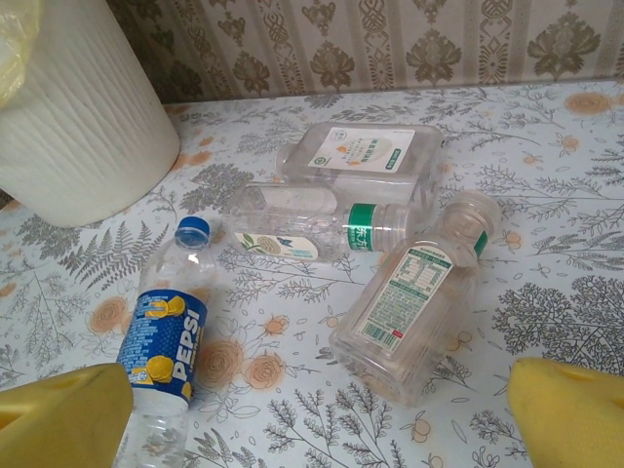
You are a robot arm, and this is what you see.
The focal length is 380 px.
Q1. Would nudging the squarish bottle at column 409, row 313 rightward in the camera's view give it more room from the green-banded bottle at column 312, row 229?
A1. yes

Q2. To crop this photo so the squarish bottle at column 409, row 313 stays in but the Pepsi bottle at column 166, row 341 is cut off, which side should I trim from, left or right?
A2. left

Q3. Is it true or false that the green-banded bottle at column 312, row 229 lies on the side of the Pepsi bottle at column 166, row 341 opposite the right?
A3. false

